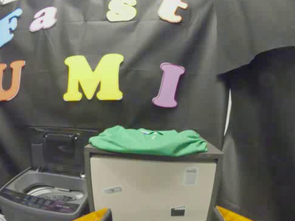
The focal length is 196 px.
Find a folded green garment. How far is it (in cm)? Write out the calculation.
Position in the image: (148, 141)
Opposite edges: (89, 138), (209, 145)
Size in the image = √((209 − 89)² + (145 − 138)²) = 120 px
True size ≈ 35.0 cm
Depth = focal length × true size / size in the image = 196 × 35.0 / 120 = 57.2 cm
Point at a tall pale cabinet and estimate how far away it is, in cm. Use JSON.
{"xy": [151, 218], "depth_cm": 55.7}
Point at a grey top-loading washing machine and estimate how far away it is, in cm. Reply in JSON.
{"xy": [43, 204], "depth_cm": 56.1}
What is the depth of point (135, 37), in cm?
101.9
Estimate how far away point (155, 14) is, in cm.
100.1
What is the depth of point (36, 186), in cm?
74.1
